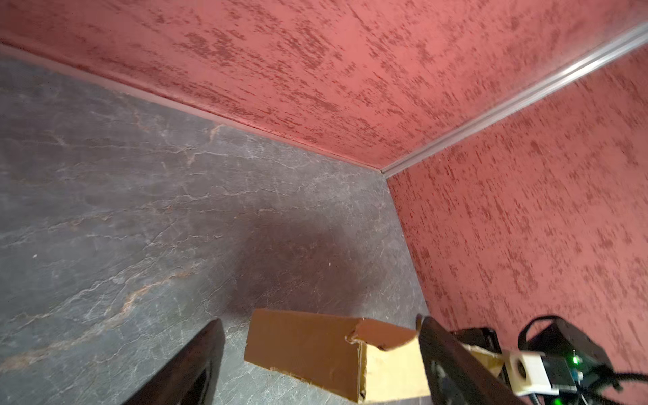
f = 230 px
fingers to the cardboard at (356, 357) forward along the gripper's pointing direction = 1.6 inches
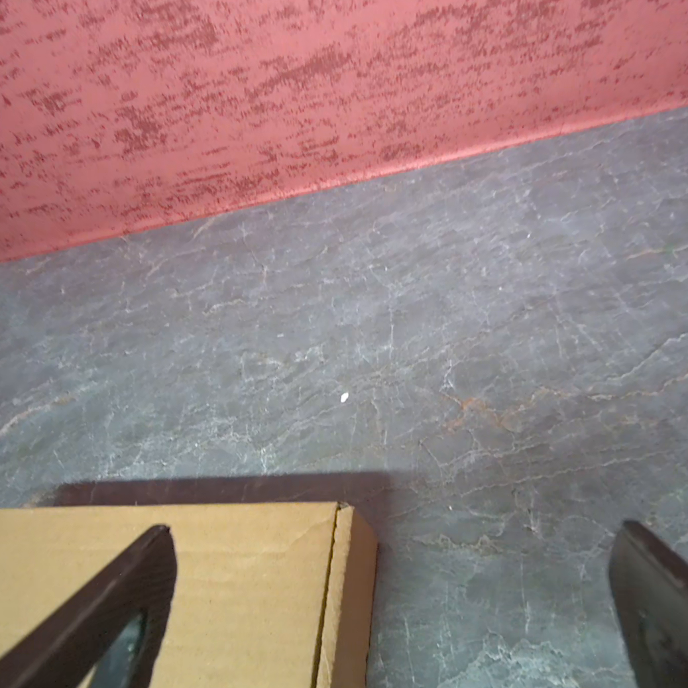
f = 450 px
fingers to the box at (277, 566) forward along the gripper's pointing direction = 3.2 inches
